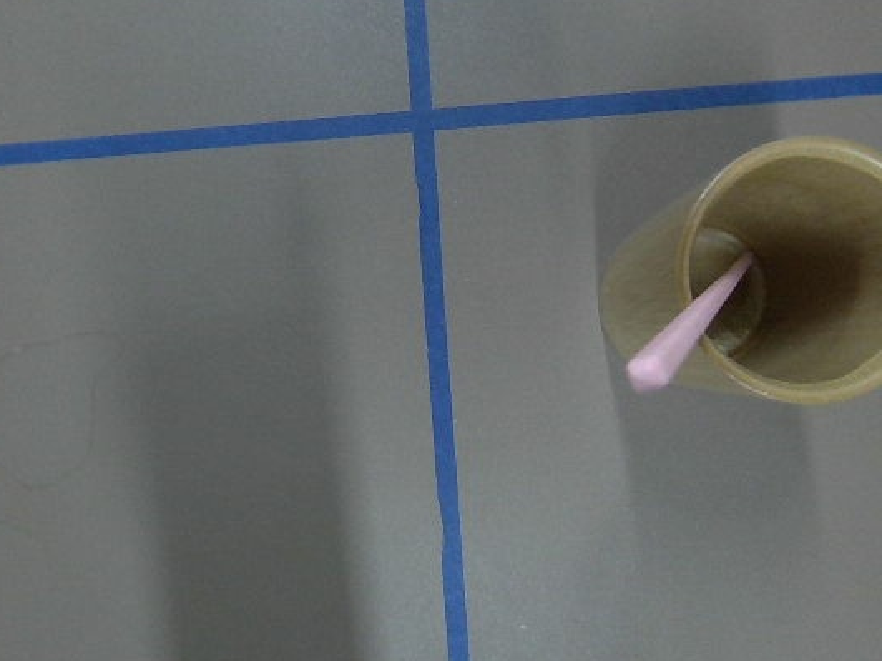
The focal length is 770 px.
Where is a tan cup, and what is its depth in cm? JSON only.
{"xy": [837, 299], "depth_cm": 28.1}
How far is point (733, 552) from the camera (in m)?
0.357
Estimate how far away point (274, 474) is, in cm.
36.5
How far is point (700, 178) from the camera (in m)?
0.356
